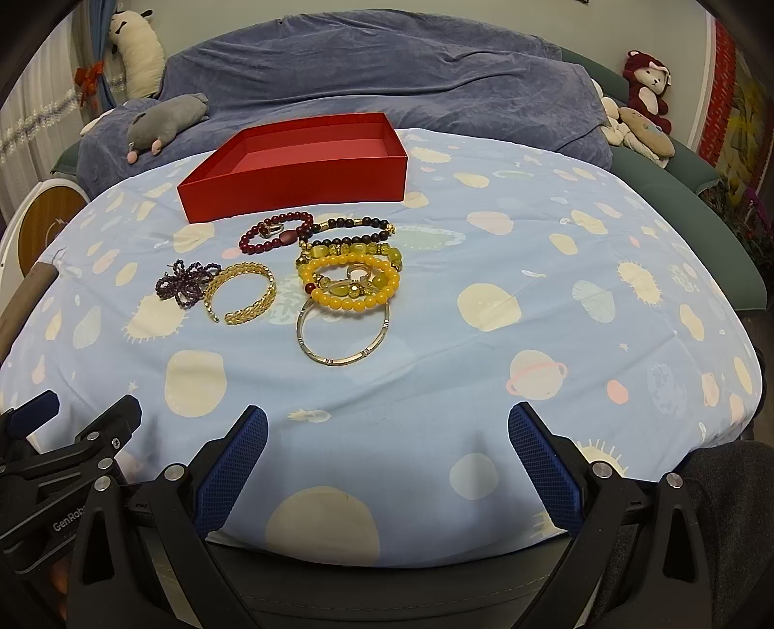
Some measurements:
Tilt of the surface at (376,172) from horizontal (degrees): 90°
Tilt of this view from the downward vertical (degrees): 41°
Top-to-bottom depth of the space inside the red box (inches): 1.8 in
